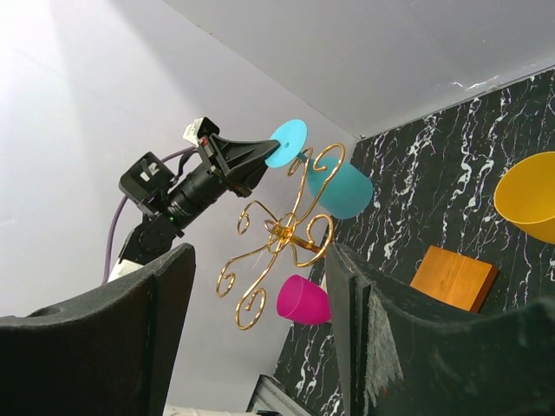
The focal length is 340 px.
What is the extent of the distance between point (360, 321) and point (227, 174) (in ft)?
1.28

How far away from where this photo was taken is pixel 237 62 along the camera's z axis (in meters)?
0.90

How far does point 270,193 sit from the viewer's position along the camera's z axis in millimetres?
922

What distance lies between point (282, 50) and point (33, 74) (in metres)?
0.55

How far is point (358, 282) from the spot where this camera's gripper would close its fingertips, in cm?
6.1

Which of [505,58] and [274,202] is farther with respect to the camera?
[274,202]

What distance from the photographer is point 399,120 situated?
0.89 meters

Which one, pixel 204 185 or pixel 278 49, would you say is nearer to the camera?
pixel 204 185

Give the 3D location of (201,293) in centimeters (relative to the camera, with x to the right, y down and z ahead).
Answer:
(-18.4, 19.8, 82.1)

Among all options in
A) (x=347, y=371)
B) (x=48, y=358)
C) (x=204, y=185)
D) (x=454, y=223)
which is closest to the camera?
(x=48, y=358)

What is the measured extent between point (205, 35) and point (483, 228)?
77.0cm

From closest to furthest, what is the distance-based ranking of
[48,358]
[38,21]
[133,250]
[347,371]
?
[48,358], [347,371], [133,250], [38,21]

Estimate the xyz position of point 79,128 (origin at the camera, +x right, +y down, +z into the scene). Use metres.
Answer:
(-0.425, -0.177, 0.723)

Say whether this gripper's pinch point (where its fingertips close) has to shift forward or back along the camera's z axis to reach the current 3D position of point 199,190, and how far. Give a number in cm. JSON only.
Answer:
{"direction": "forward", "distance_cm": 34.7}

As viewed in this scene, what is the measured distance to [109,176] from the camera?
0.74 meters

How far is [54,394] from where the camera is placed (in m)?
0.06

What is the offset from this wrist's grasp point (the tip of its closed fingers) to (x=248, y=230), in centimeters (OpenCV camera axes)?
(-6.9, 3.4, 73.5)

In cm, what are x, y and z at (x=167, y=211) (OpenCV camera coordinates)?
(-16.3, 0.1, 50.4)

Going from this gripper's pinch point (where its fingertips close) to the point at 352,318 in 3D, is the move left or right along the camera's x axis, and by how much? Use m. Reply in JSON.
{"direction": "right", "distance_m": 0.030}

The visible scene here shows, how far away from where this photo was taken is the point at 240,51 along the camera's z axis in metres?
0.90

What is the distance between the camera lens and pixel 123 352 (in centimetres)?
7.6

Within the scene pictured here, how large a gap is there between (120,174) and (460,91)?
2.526ft

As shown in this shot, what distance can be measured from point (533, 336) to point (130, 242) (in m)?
0.48

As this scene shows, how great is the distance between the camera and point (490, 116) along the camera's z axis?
2.128 ft

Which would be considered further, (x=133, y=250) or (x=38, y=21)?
(x=38, y=21)

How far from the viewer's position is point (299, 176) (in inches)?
38.00

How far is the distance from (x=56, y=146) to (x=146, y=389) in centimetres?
76.6
